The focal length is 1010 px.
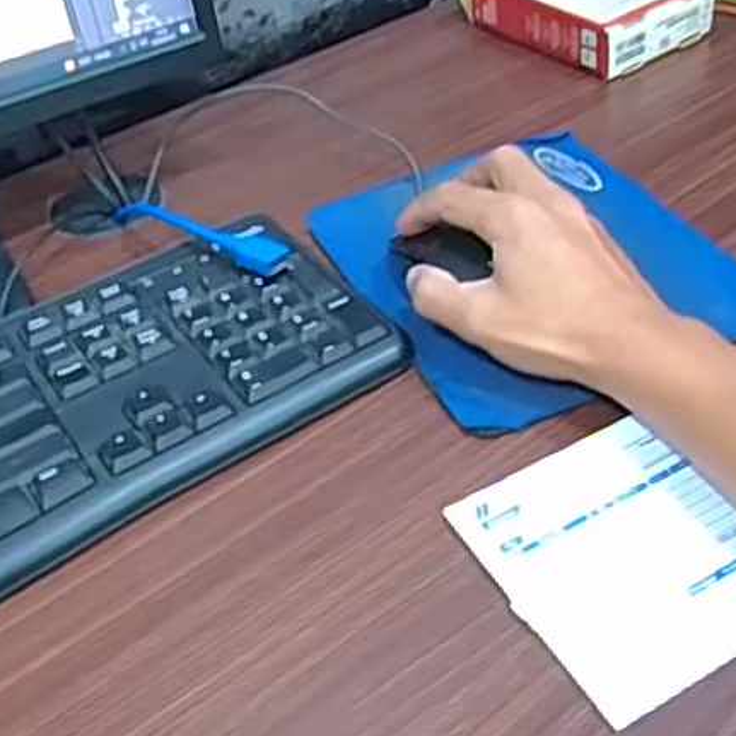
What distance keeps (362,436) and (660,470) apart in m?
0.126

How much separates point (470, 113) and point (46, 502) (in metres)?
0.422

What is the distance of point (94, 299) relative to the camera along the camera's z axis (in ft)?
1.657

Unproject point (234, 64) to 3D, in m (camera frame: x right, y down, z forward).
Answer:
(-0.100, -0.229, 0.753)

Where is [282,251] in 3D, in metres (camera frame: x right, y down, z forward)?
(-0.043, -0.058, 0.504)

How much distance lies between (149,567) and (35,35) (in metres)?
0.292

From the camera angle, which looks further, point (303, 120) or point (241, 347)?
point (303, 120)

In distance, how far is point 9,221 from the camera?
1.984 feet

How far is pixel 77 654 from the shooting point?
37.9 cm

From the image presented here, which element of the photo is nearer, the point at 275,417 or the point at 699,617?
the point at 699,617

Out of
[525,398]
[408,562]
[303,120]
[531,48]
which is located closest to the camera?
[408,562]

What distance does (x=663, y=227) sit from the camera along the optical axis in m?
0.525

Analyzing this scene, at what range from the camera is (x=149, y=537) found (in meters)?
0.418

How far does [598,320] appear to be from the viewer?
409mm

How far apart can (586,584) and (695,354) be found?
97 millimetres

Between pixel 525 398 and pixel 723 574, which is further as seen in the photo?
pixel 525 398

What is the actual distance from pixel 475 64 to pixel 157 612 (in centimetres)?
49.3

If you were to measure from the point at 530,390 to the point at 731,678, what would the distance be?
0.491 feet

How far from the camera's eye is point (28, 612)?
1.311 feet

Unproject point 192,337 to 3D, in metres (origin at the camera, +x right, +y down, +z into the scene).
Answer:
(-0.083, -0.015, 0.478)

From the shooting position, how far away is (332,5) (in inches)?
30.92

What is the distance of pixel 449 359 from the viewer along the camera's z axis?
46.4 centimetres

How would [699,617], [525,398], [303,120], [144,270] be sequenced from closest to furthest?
[699,617] < [525,398] < [144,270] < [303,120]
